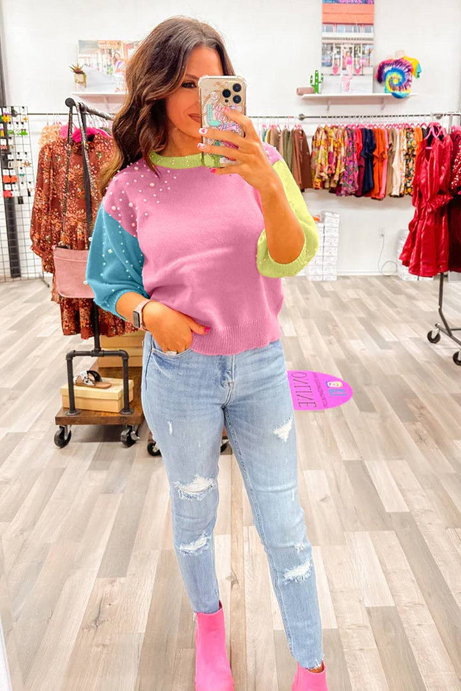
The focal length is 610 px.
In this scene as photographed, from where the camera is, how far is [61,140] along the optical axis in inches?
110

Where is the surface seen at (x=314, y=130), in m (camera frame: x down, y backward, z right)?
(-2.27, -6.50, 0.89)

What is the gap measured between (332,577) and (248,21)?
19.4 ft

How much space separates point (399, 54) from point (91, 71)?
308cm

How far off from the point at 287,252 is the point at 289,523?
541 mm

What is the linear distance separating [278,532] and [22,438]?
1919 mm

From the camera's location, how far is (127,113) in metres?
1.13

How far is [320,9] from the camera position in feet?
20.2

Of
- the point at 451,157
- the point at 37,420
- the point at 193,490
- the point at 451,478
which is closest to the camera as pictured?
the point at 193,490

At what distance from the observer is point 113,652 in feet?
5.12

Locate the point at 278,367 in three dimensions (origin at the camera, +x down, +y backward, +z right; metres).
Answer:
(0.04, -1.21, 0.10)

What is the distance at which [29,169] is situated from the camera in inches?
256

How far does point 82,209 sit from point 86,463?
1105 millimetres

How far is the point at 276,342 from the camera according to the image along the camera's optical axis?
1.23 metres

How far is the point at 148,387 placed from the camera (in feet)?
4.01

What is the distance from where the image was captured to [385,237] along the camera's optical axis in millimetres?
6742

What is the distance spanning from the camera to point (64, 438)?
9.02 ft

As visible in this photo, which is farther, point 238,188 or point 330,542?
point 330,542

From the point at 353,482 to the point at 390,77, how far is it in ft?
16.5

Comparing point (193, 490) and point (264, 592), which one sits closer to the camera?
point (193, 490)

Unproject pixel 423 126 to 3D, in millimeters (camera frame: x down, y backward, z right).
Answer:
(-2203, -6188, 1942)

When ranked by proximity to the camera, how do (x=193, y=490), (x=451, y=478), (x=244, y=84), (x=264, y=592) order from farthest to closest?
(x=451, y=478) → (x=264, y=592) → (x=193, y=490) → (x=244, y=84)

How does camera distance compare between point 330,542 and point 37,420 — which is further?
point 37,420
